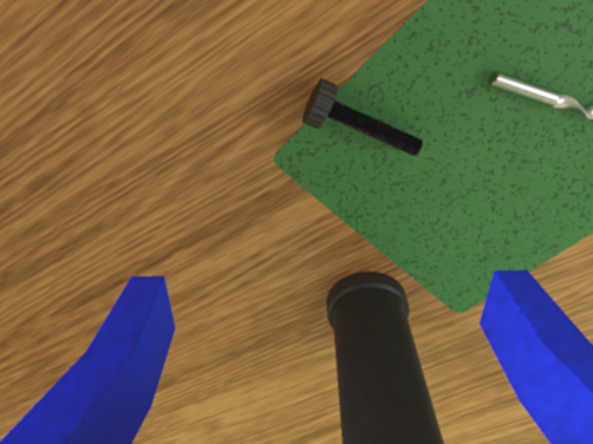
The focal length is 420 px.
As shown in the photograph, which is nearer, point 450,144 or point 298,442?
point 450,144

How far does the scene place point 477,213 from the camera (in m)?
0.415

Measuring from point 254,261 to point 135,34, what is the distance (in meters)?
0.244

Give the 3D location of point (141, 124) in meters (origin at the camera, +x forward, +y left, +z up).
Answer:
(0.369, 0.138, 0.087)

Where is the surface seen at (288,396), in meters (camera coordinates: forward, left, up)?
(0.584, 0.011, -0.235)

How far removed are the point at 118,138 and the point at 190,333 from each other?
25.5 cm

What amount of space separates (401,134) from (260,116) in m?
0.121

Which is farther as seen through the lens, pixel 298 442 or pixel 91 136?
pixel 298 442

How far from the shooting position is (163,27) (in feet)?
1.060

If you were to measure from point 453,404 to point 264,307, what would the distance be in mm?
307

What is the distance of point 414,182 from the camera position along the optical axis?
0.397 metres

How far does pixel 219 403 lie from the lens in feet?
1.953

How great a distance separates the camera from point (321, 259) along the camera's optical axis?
1.481 ft

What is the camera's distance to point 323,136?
372 mm

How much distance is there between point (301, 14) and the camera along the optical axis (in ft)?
1.040

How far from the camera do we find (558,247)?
0.438 metres

